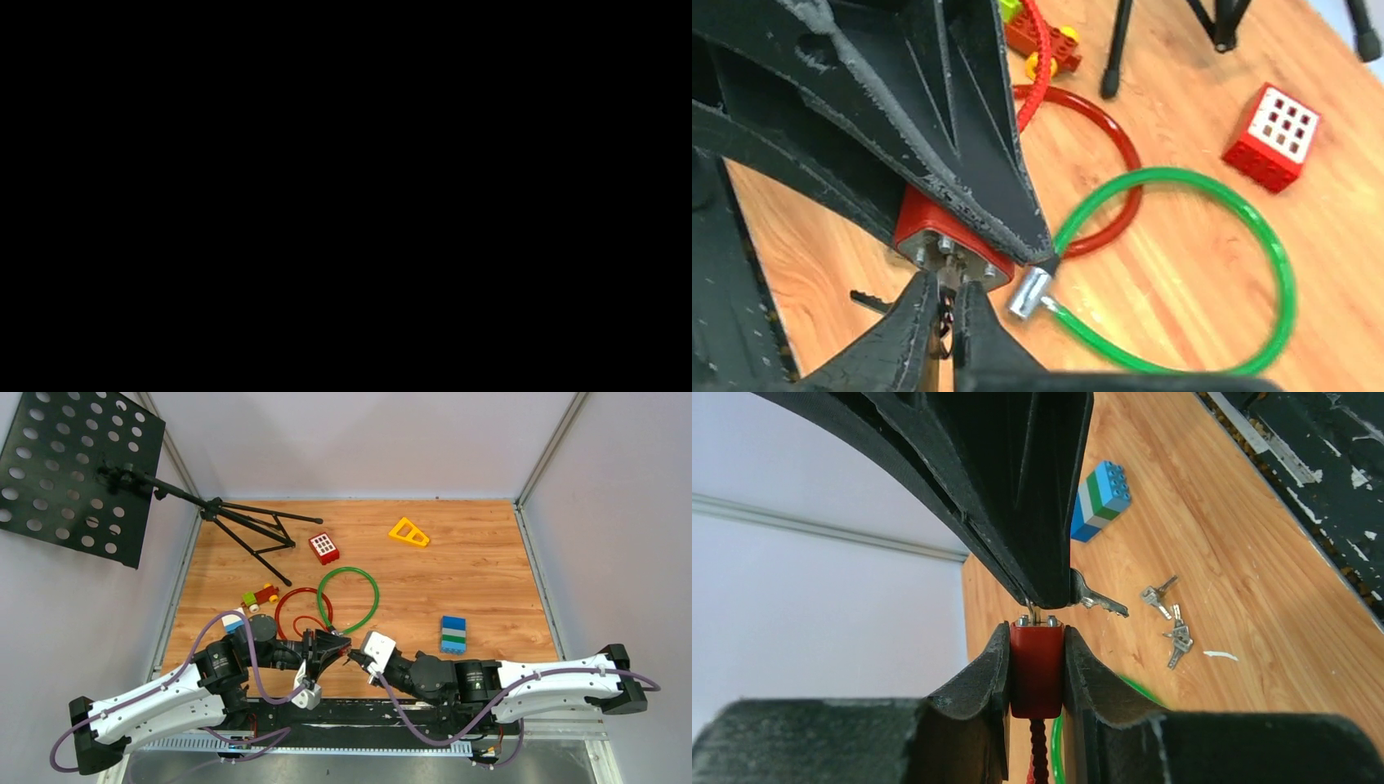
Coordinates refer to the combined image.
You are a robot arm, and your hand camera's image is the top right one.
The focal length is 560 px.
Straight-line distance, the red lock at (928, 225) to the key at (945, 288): 1.7 centimeters.
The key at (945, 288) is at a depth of 13.1 centimeters.
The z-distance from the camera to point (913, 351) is 8.9 centimeters.
